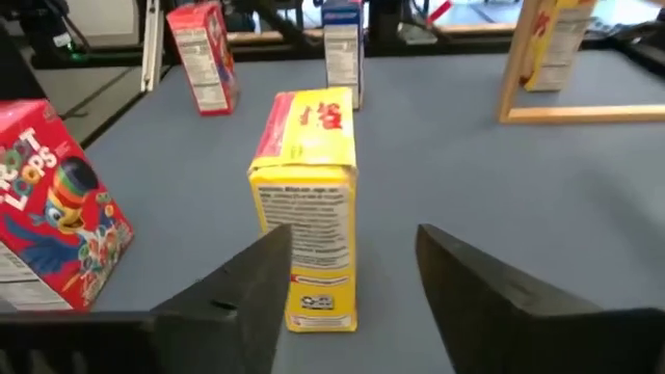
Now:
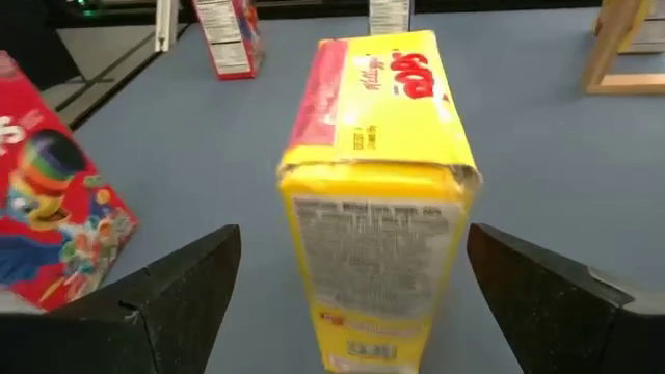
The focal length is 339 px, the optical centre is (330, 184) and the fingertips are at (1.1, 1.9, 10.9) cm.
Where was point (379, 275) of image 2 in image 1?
[311, 234]
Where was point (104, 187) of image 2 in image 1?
[110, 203]
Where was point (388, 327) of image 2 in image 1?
[325, 278]
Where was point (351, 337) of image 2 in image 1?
[302, 290]
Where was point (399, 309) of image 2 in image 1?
[328, 260]
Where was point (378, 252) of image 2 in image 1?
[308, 217]
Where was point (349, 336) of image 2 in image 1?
[301, 290]
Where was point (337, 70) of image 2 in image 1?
[285, 114]
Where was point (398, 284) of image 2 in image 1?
[323, 239]
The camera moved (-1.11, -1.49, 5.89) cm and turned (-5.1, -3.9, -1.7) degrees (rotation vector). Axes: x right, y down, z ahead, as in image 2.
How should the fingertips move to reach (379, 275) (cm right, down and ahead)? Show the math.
Match in image 1: (311, 234)
Lens distortion: small
Corrected for the turn = (311, 234) rotated by (5.1, 3.9, 1.7) degrees = (333, 203)
Disparity in y = 203 − 275 = -72 px
Pixels from centre = 203 − 184 = 19 px
Depth = (focal length × move down − pixels from centre × move ahead) ÷ disparity = (339 × (-1.49) − 19 × 5.89) ÷ (-72) = (-505.11 − 111.91) ÷ (-72) = -617.02 ÷ (-72) = 8.6 cm
Right of the camera = (x − centre x) × depth ÷ focal length = (379 − 330) × 8.6 ÷ 339 = 1.2 cm
Down from the camera = (y − centre y) × depth ÷ focal length = (275 − 184) × 8.6 ÷ 339 = 2.3 cm
From the fingertips = (right, down, depth) − fingertips = (1.2, 2.3, 8.6) − (1.1, 1.9, 10.9) = (0.1, 0.4, -2.3) cm
If I closed now, would that point be between the fingertips? yes
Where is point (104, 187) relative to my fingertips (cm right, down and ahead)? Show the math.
Match in image 1: (110, 203)
Lens distortion: small
Corrected for the turn = (110, 203) rotated by (5.1, 3.9, 1.7) degrees = (141, 167)
Disparity in x = 141 − 104 = 37 px
Pixels from centre = 141 − 330 = -189 px
Depth = (focal length × move right − pixels from centre × move ahead) ÷ disparity = (339 × (-1.11) − (-189) × 5.89) ÷ 37 = (-376.29 − (-1113.21)) ÷ 37 = 736.92 ÷ 37 = 19.9 cm
Right of the camera ≈ -13.5 cm
Down from the camera ≈ 0.2 cm
From the fingertips = (right, down, depth) − fingertips = (-13.5, 0.2, 19.9) − (1.1, 1.9, 10.9) = (-14.6, -1.7, 9.0) cm
If I closed now, would that point be between the fingertips? no
